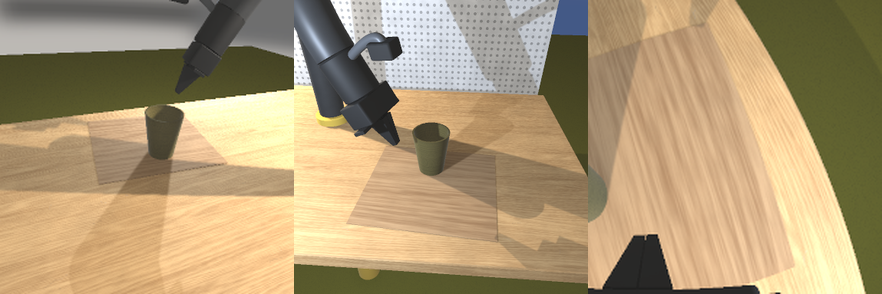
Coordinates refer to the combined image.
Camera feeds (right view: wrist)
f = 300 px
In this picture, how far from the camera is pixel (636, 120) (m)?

0.269 m

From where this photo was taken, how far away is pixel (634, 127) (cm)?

26.8 cm

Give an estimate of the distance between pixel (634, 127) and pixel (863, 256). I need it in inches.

42.2 in

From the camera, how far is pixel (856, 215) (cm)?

106.7 cm

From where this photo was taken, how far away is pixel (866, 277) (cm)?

102.4 cm

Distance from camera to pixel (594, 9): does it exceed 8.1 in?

yes

